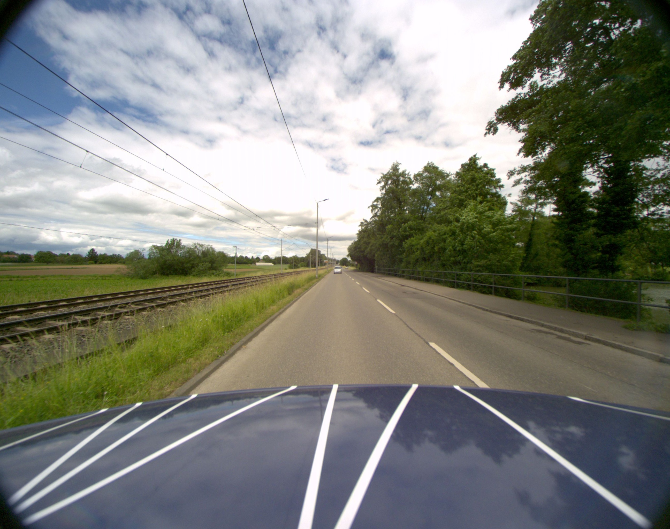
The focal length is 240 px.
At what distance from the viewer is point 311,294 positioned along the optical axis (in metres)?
14.1

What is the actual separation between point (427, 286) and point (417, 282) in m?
4.56

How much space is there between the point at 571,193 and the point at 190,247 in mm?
67278

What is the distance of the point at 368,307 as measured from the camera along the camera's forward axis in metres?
9.15

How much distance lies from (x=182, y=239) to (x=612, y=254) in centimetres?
7087

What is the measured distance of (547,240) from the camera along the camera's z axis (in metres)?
41.0

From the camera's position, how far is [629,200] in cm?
1156

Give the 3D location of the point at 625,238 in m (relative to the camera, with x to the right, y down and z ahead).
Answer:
(14.39, -1.41, 11.69)

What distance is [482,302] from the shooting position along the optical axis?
34.9 ft

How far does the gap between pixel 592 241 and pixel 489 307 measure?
7.23 m

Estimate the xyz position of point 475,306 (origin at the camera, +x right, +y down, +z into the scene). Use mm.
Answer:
(5788, 1624, 9769)

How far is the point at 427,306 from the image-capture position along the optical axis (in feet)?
31.9

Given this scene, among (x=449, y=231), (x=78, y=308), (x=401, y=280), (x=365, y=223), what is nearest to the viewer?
(x=78, y=308)

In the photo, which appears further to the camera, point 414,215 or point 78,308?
point 414,215

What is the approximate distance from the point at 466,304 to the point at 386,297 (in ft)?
11.7

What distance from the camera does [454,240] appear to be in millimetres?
17583

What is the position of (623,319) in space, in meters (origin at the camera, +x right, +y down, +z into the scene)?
(13.40, 2.46, 11.00)

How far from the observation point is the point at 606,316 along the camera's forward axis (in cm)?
1118

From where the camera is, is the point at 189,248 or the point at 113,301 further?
the point at 189,248

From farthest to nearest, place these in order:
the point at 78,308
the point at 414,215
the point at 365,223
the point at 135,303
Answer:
1. the point at 365,223
2. the point at 414,215
3. the point at 135,303
4. the point at 78,308

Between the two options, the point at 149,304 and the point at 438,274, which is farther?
the point at 438,274

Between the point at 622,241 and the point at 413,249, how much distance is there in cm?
1458

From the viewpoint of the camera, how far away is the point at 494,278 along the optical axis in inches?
471
